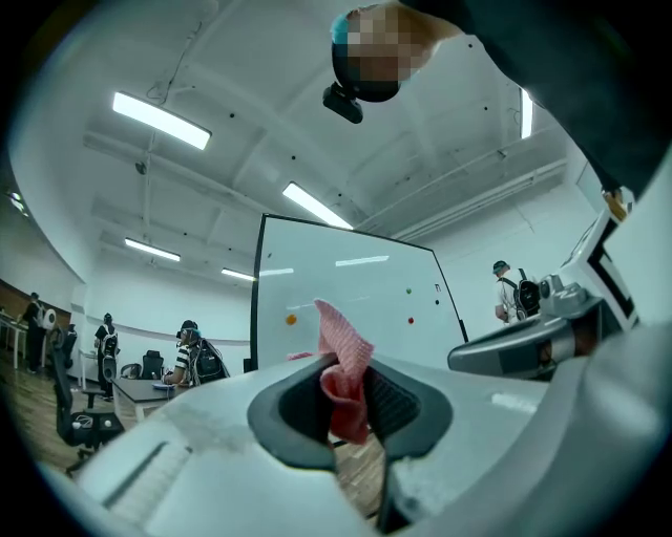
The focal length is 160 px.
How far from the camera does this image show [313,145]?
194.5 cm

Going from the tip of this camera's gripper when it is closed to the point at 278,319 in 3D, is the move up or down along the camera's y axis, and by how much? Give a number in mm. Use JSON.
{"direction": "down", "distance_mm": 101}

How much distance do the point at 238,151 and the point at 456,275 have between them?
156.09 inches

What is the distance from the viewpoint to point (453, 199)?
2426 mm

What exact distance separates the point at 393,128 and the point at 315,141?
1192 millimetres

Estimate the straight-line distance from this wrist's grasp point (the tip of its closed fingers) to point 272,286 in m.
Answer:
0.475

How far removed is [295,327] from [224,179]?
2.866m

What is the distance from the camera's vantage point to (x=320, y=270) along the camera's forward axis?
63.8cm

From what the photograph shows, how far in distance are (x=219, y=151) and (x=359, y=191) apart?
2.444m

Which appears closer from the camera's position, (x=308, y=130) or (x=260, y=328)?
(x=260, y=328)

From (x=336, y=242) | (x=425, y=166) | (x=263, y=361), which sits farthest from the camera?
(x=425, y=166)

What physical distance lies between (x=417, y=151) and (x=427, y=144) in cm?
22.6

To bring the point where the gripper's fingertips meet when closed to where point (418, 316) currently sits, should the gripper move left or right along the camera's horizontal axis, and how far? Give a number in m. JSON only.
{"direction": "right", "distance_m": 0.401}

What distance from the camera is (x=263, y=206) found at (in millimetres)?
2538

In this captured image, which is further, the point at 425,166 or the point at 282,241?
the point at 425,166

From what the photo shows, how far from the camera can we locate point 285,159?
206.1 centimetres

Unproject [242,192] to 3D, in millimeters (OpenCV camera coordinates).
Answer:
(-1716, -1386, 2334)

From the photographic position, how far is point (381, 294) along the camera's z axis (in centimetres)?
72.4

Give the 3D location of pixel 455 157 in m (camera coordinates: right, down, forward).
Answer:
(2.171, -2.163, 2.217)

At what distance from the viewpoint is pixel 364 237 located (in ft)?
2.761

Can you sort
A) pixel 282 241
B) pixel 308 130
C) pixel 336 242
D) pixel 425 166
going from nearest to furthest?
1. pixel 282 241
2. pixel 336 242
3. pixel 308 130
4. pixel 425 166

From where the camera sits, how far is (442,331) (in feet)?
2.601

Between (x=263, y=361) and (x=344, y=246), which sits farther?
(x=344, y=246)

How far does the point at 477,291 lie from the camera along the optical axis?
209.2 centimetres

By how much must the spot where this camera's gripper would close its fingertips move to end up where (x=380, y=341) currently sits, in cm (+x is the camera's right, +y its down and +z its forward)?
(15.7, 23.3, 49.8)

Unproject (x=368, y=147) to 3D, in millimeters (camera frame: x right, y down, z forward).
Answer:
(437, -1979, 2115)

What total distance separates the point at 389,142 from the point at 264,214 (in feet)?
8.395
